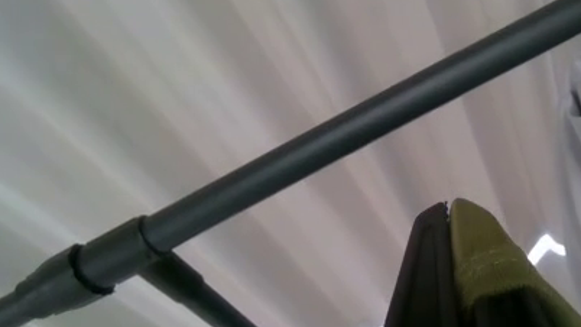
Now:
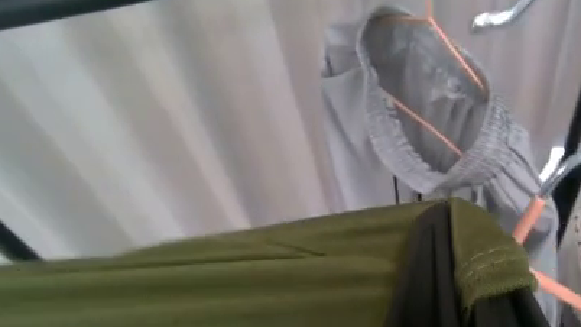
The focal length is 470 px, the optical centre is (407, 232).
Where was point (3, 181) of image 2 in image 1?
[232, 273]
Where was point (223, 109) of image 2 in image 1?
[409, 168]
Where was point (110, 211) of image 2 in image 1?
[316, 284]
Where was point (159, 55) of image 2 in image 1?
hidden
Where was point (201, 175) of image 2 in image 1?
[392, 236]
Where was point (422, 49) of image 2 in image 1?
out of view
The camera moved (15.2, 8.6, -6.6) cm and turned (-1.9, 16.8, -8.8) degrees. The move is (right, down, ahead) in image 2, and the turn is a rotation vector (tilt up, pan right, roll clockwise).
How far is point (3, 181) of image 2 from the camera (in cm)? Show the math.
Match in image 1: (232, 273)
Lens distortion: too large to triangulate
Depth ≈ 100.0 cm
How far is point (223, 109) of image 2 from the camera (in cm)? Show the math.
Match in image 1: (409, 168)
Lens distortion: small
Without the rotation = (409, 168) rotated by (1.9, -16.8, 8.8) degrees = (279, 139)
Disparity in x = 279 - 223 = 56 px
Pixels from centre = 279 - 407 = -128 px
Depth = (focal length * move right - pixels from centre * move ahead) / disparity = (470 * 15.2 - (-128) * (-6.6)) / 56 = (7144 - 844.8) / 56 = 6299.2 / 56 = 112.5 cm
